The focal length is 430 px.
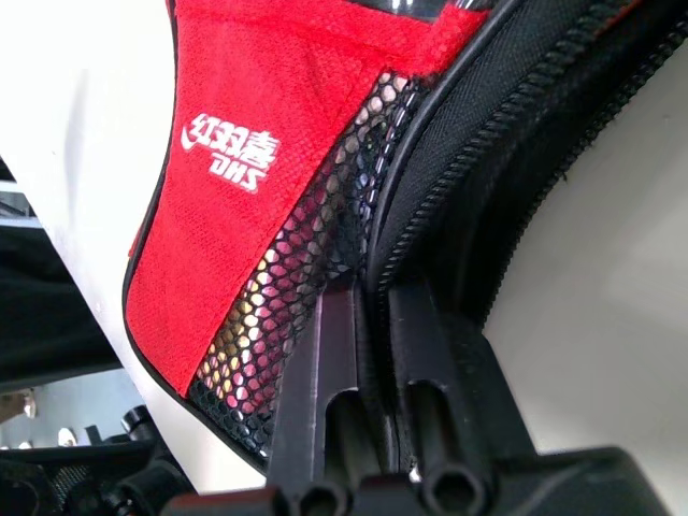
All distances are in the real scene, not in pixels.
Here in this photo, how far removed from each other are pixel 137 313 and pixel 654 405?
14.1 cm

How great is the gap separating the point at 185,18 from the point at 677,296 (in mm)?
139

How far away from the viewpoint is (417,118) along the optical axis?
7.6 cm

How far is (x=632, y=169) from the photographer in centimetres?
8.2

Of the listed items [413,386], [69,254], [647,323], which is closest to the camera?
[413,386]

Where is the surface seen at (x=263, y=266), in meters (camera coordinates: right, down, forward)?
(-0.018, 0.002, 0.102)

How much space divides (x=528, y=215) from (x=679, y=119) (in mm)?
31

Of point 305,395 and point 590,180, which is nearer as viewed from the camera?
point 305,395

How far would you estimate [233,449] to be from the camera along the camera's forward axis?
11.6cm

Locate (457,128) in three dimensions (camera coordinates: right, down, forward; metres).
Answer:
(0.020, -0.022, 0.072)

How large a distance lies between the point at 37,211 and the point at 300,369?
302 millimetres

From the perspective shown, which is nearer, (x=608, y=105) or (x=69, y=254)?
(x=608, y=105)

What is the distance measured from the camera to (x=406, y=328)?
0.070 metres

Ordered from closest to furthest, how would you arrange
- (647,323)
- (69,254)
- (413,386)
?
(413,386)
(647,323)
(69,254)

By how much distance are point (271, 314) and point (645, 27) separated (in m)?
0.091

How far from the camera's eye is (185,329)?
123 mm

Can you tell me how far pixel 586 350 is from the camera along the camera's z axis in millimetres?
88

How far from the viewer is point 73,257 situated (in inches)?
9.93

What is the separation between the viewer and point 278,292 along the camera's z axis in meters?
0.102

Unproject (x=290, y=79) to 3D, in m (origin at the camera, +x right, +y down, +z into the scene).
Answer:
(-0.011, -0.040, 0.095)

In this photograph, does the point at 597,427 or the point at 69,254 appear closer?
the point at 597,427

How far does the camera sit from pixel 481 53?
6.8cm
